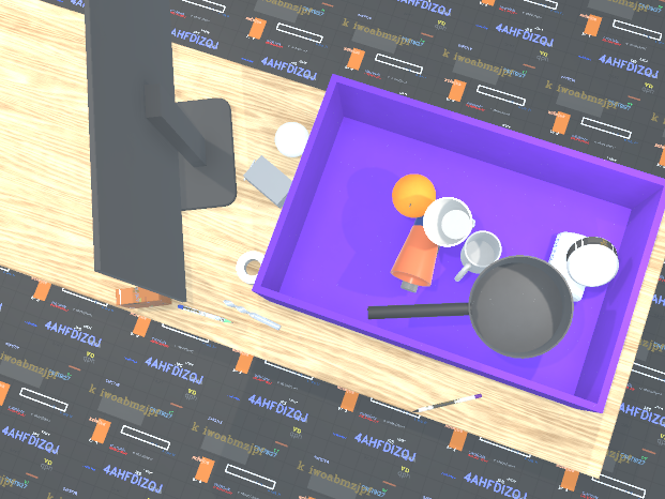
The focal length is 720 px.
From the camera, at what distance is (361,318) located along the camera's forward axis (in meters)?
1.35

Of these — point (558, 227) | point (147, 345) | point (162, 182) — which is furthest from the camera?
point (147, 345)

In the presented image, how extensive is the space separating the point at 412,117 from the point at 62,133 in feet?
2.31

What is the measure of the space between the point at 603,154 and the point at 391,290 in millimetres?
1125

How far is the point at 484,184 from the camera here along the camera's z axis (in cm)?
137.0

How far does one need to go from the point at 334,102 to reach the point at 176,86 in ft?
1.20

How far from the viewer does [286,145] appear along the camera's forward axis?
1.36 m

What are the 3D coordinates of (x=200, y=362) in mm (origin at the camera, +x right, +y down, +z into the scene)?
(-390, 335, 2145)

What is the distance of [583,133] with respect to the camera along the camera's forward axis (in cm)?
216.5

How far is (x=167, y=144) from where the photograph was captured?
126.4 centimetres

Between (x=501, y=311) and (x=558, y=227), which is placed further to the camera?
(x=558, y=227)

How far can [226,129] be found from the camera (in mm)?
1428

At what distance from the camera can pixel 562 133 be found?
85.44 inches

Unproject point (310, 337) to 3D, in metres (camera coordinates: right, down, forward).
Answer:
(-0.042, 0.166, 1.351)

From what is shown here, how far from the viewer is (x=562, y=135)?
216.9 centimetres

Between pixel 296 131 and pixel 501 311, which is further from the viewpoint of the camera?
pixel 296 131

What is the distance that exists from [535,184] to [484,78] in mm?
954
